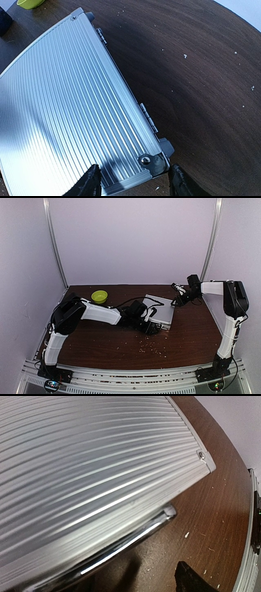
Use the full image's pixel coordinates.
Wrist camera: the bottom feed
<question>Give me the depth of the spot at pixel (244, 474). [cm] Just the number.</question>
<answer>30.9</answer>
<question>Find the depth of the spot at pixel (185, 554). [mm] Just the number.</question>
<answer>139</answer>
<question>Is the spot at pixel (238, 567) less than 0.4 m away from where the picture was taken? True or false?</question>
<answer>True</answer>
